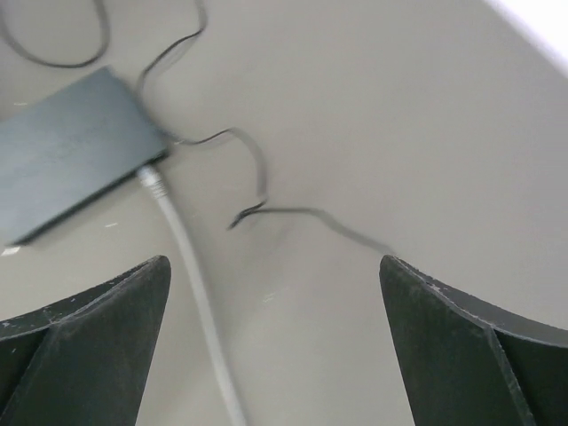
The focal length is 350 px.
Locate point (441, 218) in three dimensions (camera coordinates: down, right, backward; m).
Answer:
(0.003, 0.175, -0.385)

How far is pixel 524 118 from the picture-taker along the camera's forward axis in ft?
1.372

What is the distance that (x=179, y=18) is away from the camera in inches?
14.66

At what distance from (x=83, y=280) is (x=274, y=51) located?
307mm

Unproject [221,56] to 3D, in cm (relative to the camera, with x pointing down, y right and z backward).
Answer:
(-17.2, -6.7, -37.3)

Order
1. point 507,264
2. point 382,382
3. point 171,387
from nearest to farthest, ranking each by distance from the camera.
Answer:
point 171,387 → point 382,382 → point 507,264

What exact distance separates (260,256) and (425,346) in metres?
0.258

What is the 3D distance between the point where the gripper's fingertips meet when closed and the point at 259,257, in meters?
0.205

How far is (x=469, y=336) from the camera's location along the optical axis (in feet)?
0.260

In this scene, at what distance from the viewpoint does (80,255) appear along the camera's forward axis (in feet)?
1.076

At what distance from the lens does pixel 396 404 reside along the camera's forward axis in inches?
13.83

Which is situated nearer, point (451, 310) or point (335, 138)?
point (451, 310)

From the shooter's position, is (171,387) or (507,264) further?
(507,264)

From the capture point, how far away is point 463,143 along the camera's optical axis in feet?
1.317

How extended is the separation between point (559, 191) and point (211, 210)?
0.409 meters

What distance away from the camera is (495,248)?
39.0cm

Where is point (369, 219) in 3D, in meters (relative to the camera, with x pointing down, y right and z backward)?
(0.004, 0.092, -0.373)

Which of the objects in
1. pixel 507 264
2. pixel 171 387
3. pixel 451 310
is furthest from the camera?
pixel 507 264

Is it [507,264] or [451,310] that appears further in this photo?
[507,264]

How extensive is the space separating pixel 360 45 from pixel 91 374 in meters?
0.415

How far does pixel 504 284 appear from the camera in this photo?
0.386 meters

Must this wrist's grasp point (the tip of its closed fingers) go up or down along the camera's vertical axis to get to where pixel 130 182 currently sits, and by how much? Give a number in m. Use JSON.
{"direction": "up", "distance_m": 0.053}

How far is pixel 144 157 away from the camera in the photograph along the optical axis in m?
0.335

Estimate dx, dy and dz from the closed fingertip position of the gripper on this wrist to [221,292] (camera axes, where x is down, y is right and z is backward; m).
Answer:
(0.055, -0.058, -0.193)

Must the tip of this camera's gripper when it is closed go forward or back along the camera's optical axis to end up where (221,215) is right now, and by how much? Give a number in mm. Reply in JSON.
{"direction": "forward", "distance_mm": 203}

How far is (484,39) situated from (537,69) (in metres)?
0.079

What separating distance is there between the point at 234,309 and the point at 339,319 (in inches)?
4.20
